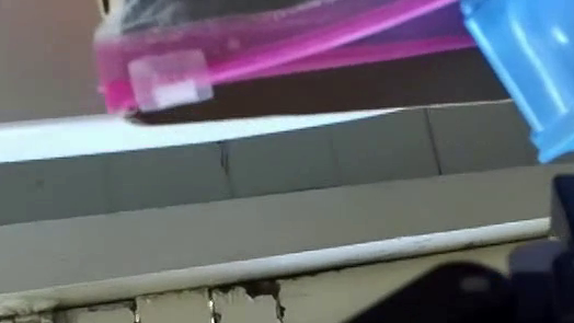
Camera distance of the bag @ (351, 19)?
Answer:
~169 millimeters.
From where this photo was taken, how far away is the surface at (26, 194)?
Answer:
~612 millimeters.
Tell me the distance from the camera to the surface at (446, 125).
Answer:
~674 millimeters.
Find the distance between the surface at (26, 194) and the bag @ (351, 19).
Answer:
~486 millimeters.
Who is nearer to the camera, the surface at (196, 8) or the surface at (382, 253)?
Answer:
The surface at (196, 8).
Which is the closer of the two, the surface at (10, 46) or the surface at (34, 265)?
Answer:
The surface at (10, 46).
